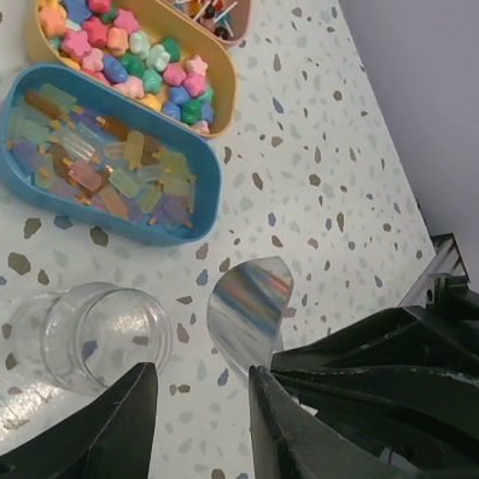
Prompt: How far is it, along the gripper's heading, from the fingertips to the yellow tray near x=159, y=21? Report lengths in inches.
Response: around 15.3 in

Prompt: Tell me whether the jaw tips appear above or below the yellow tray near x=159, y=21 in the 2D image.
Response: below

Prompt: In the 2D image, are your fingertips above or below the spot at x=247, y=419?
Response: above

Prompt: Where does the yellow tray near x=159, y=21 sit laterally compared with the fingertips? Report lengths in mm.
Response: left by 51 mm

